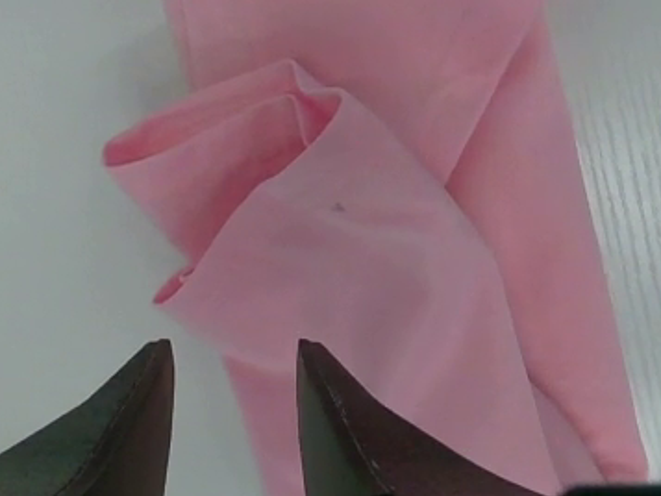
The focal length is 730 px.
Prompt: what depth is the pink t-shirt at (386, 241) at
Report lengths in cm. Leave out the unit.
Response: 25

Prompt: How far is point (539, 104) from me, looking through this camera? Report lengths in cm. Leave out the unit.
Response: 26

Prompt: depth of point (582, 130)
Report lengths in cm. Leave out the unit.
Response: 26

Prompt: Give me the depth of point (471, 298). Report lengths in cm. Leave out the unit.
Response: 25

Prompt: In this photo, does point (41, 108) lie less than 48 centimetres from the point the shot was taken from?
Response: Yep.

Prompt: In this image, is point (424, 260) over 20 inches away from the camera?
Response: Nope.

